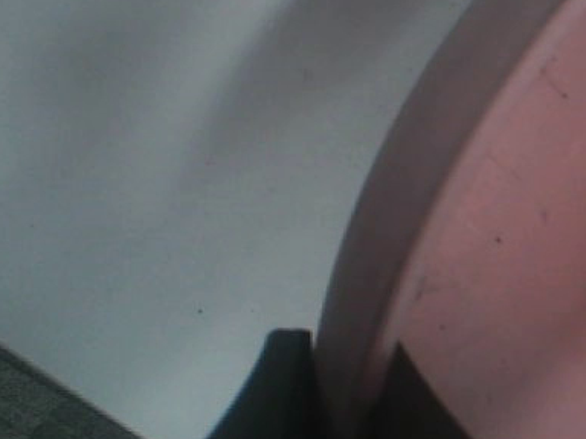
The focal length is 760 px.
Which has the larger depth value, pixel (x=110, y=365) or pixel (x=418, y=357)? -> pixel (x=110, y=365)
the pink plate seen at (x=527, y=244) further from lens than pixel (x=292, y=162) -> no
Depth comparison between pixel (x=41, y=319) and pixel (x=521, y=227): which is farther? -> pixel (x=41, y=319)
